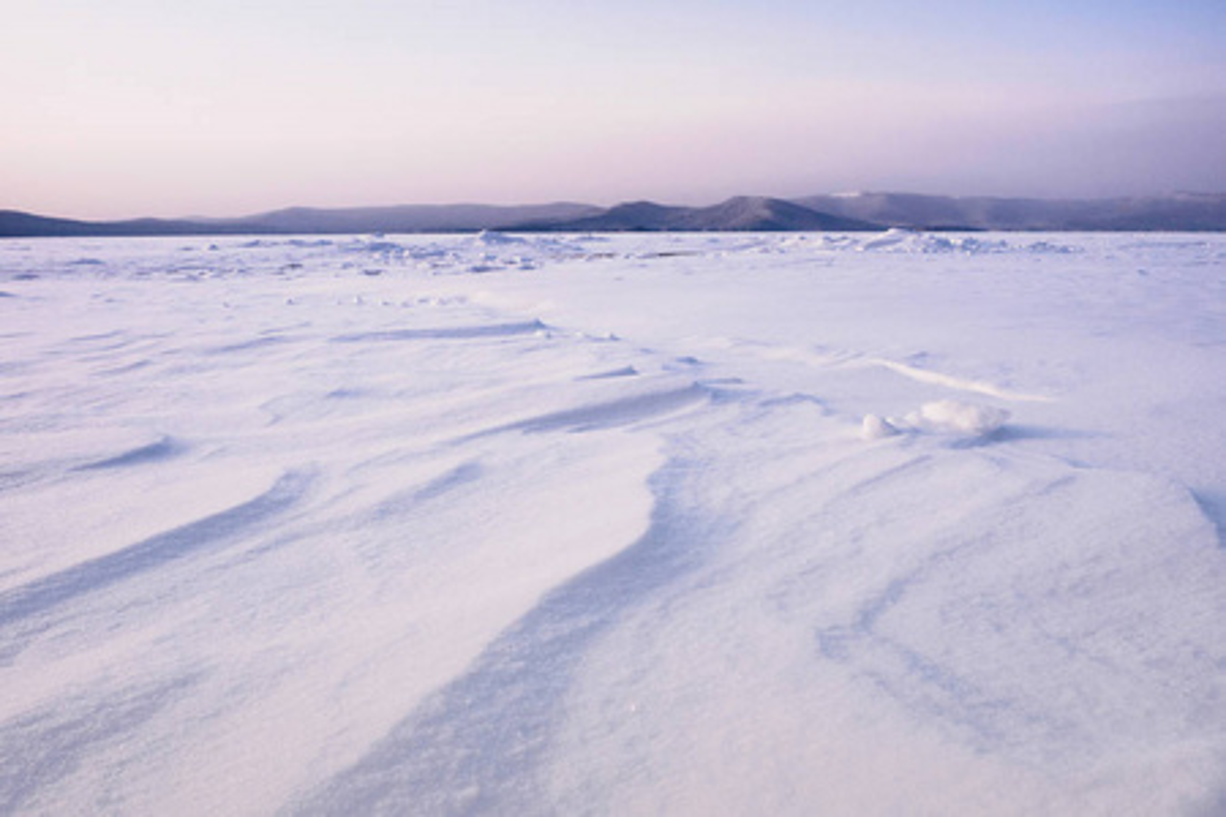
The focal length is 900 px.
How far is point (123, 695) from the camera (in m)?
1.991
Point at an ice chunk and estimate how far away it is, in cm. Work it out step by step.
Location: (963, 418)
Opposite edges: (919, 412), (1006, 418)
Span in the image = sqrt((1006 - 919)^2 + (418 - 412)^2) = 87 px
Physical span ≈ 35.0 cm
Distance = focal length * physical span / span in the image = 900 * 35.0 / 87 = 362.1 cm
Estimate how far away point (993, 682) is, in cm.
198.6
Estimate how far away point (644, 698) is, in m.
1.964
